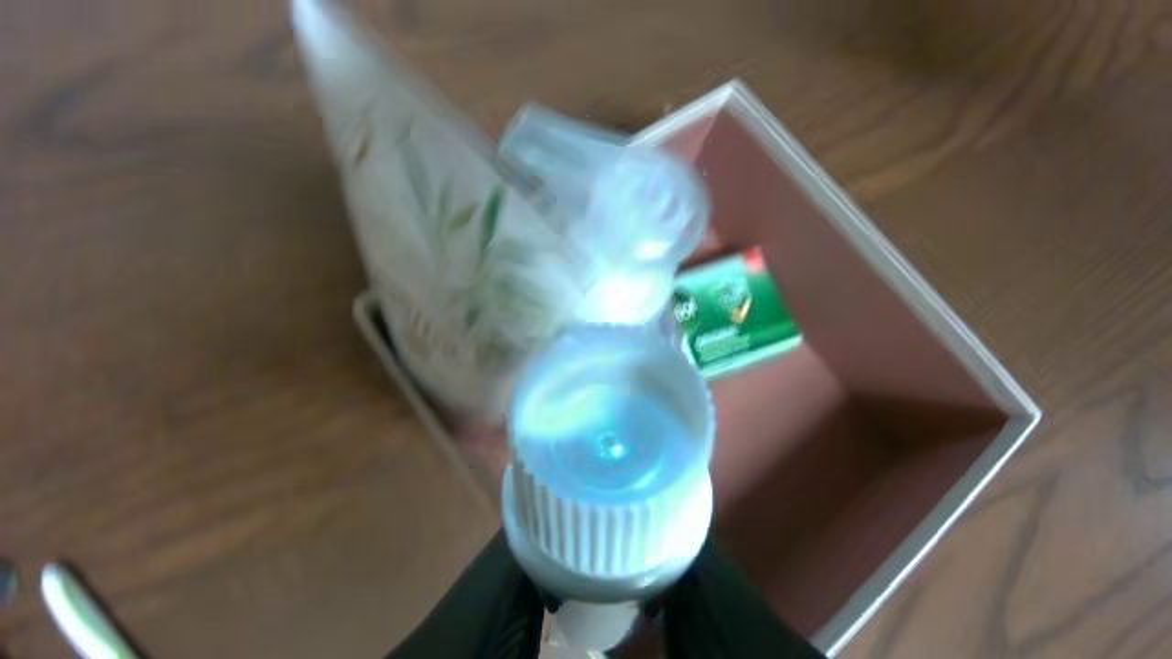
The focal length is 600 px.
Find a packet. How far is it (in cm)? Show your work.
Location: (733, 317)
Opposite edges: (712, 262), (751, 365)
Span in the image = sqrt((751 - 712)**2 + (365 - 262)**2) = 110 px
True span ~ 5.6 cm
Depth = focal length * true span / span in the image = 600 * 5.6 / 110 = 30.5 cm
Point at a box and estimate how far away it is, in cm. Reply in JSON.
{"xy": [834, 295], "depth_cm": 28.6}
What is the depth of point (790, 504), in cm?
29.8
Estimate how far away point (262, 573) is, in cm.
25.6
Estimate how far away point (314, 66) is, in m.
0.108
